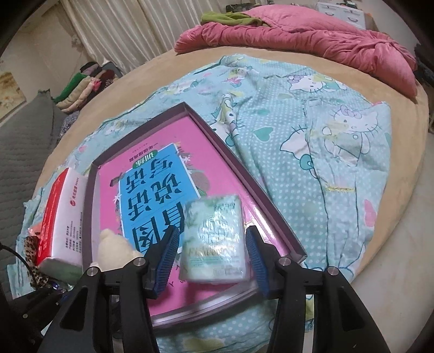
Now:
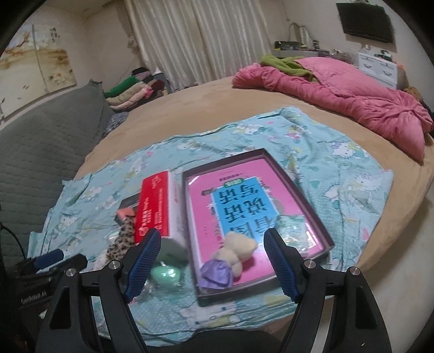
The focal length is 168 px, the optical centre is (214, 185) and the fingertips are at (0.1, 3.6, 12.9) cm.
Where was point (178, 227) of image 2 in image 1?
[69, 240]
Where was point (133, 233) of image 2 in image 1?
[31, 256]
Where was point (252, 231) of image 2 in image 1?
[158, 232]
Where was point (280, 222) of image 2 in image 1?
[188, 215]
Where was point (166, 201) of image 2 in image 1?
[56, 208]
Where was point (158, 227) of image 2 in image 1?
[45, 245]
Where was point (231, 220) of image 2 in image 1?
[134, 217]
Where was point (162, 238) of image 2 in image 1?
[45, 261]
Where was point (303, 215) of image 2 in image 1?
[236, 194]
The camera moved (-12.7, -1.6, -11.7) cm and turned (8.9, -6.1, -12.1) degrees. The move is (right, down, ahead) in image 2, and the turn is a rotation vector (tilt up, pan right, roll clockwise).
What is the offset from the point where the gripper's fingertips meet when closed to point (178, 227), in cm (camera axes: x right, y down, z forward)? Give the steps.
Same point in image 1: (69, 240)
Lens distortion: too large to triangulate
Depth ≈ 27.9 cm
Right of the camera ≈ -6.1 cm
Down from the camera ≈ 7.2 cm
Offset = (right, down, depth) - fingertips = (-6.1, 7.2, 27.9) - (0.1, 3.6, 12.9) = (-6.2, 3.6, 15.0) cm
Would the fingertips close on that exact spot? no
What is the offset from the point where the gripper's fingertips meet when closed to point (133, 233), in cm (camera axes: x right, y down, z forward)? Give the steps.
Same point in image 1: (31, 256)
Lens distortion: too large to triangulate
Depth ≈ 24.0 cm
Right of the camera ≈ -13.0 cm
Down from the camera ≈ 7.7 cm
Offset = (right, down, depth) - fingertips = (-13.0, 7.7, 24.0) - (0.1, 3.6, 12.9) = (-13.1, 4.1, 11.1) cm
Would the fingertips close on that exact spot? no
